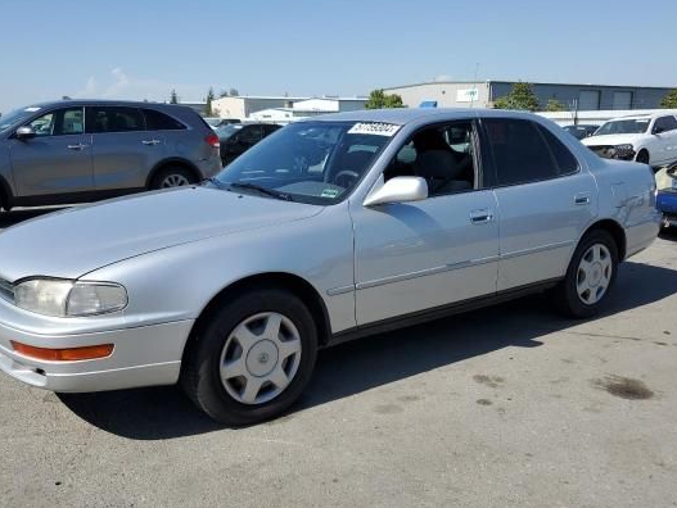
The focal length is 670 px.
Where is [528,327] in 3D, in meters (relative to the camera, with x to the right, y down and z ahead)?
(1.42, 0.55, 5.02)

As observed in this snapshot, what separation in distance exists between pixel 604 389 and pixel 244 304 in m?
2.18

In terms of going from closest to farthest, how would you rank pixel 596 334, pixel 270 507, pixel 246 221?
pixel 270 507, pixel 246 221, pixel 596 334

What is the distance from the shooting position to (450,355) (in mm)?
4396

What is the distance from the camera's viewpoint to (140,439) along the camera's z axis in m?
3.27

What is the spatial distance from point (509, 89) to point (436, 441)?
73809 millimetres

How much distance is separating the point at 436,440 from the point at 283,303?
1.01m

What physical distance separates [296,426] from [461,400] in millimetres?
954

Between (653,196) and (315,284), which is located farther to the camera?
(653,196)

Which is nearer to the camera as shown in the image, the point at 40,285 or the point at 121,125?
the point at 40,285

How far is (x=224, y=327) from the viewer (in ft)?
10.4

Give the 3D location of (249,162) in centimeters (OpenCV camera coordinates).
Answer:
(-60, -62, 454)

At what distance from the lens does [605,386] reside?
395 centimetres

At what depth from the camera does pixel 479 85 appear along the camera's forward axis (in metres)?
73.2

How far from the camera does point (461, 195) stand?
13.8 ft

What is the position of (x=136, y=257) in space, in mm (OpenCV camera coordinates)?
(-921, 15, 3028)

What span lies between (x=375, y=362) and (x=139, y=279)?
6.03 feet

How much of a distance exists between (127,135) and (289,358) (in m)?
6.88

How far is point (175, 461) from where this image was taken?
3.05m

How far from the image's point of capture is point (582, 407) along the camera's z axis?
144 inches

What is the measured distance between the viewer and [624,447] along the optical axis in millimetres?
3224

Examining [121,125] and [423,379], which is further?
[121,125]

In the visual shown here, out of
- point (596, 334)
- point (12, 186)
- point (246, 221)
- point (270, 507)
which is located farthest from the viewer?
point (12, 186)
